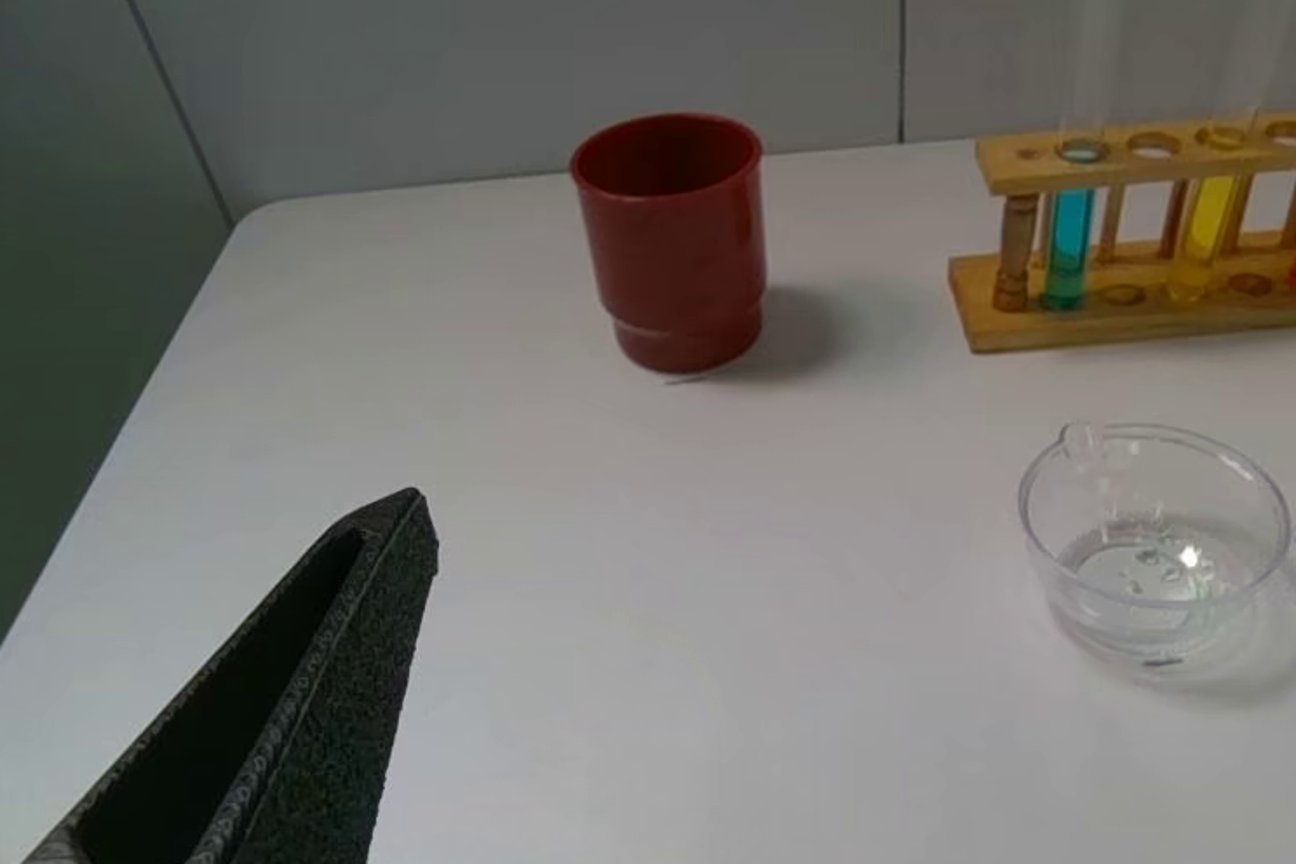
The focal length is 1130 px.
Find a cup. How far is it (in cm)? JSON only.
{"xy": [673, 237], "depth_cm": 46.2}
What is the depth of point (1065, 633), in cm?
39.5
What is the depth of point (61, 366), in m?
0.760
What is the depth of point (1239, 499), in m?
0.408
